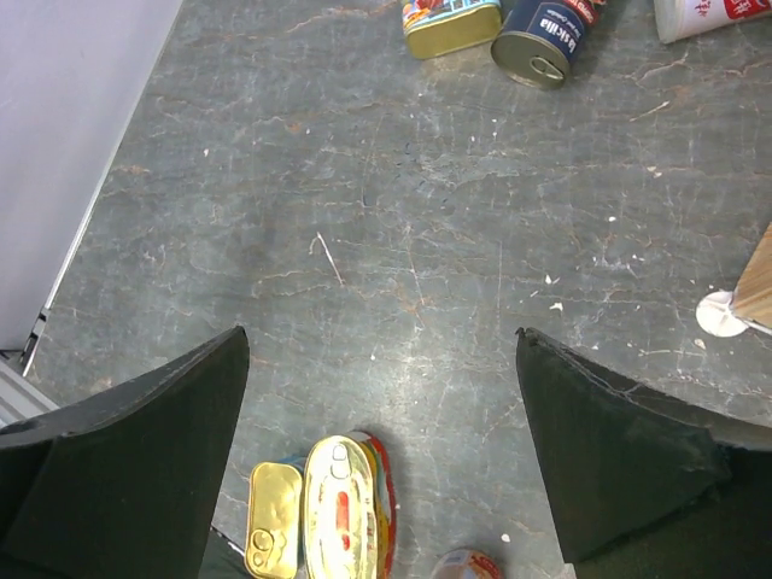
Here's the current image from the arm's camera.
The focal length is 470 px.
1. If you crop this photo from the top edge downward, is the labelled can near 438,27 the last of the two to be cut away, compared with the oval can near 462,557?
no
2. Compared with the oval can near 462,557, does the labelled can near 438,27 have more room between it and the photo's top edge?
no
